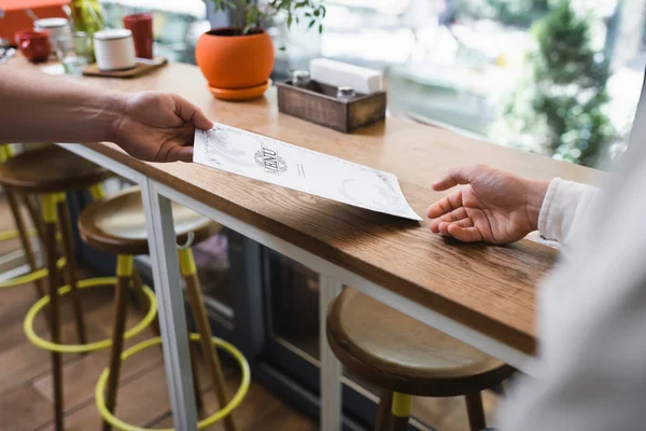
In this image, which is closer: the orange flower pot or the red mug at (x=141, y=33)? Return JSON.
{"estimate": "orange flower pot"}
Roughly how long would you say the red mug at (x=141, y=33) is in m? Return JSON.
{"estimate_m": 0.11}
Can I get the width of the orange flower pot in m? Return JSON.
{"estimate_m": 0.17}
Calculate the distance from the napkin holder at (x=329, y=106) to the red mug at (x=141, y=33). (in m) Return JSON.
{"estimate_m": 0.71}
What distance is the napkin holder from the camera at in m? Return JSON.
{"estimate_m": 1.89}
